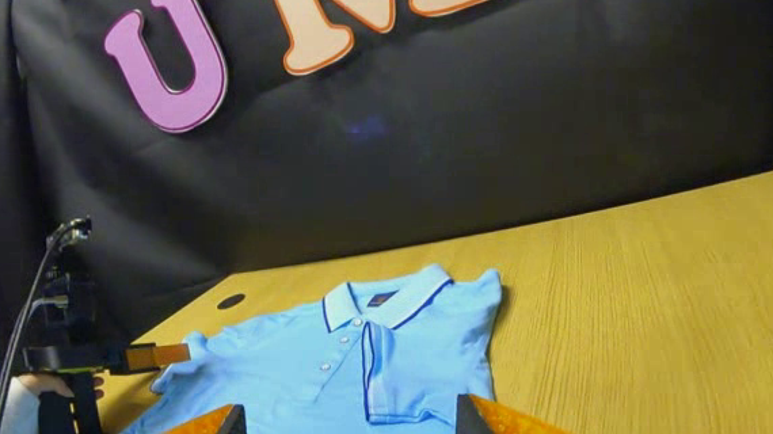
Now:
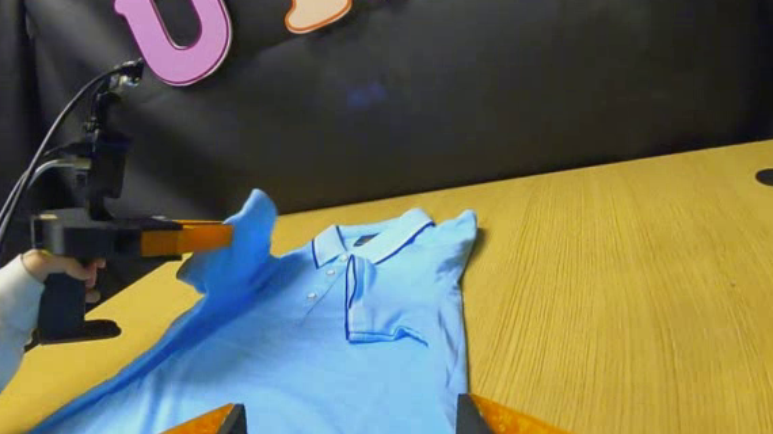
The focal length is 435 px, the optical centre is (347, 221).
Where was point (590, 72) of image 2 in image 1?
[610, 105]
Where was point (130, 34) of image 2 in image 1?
[122, 77]
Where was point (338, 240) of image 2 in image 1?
[350, 300]
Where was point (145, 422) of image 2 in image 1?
out of view
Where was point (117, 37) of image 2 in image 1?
[109, 80]
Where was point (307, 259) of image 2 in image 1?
[317, 322]
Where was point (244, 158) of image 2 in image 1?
[247, 206]
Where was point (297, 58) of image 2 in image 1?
[298, 101]
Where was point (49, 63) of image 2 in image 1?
[41, 106]
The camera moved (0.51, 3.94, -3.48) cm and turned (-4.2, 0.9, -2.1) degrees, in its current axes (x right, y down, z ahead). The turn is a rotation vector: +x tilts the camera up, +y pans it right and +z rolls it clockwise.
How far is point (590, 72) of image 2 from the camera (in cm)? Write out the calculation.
Same point in image 1: (610, 105)
Lens distortion: too large to triangulate
Depth by eye ≈ 49.1 cm
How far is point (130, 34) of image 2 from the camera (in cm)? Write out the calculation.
Same point in image 1: (122, 77)
Lens distortion: too large to triangulate
Depth by eye ≈ 72.6 cm
